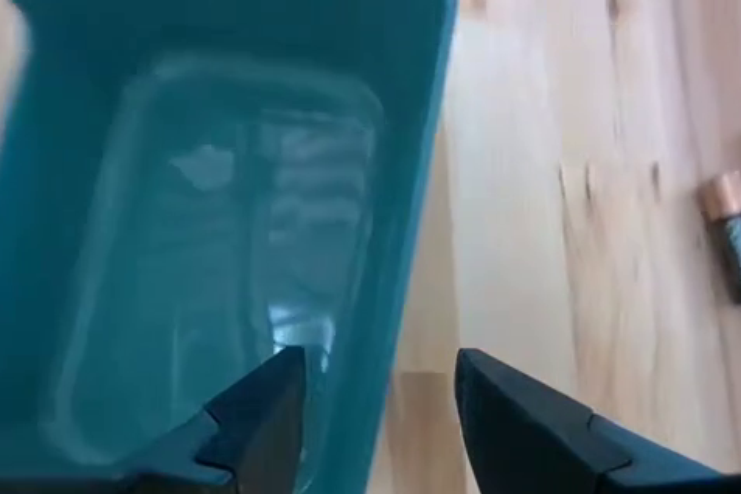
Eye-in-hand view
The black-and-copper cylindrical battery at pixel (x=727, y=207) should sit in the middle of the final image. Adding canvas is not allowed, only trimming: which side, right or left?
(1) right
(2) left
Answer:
(2)
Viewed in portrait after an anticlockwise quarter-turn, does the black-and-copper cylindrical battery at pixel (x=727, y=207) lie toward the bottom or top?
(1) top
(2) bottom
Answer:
(1)
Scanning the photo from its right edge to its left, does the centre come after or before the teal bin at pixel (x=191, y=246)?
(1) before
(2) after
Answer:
(1)
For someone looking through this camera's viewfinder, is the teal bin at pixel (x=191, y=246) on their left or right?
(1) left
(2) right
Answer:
(1)
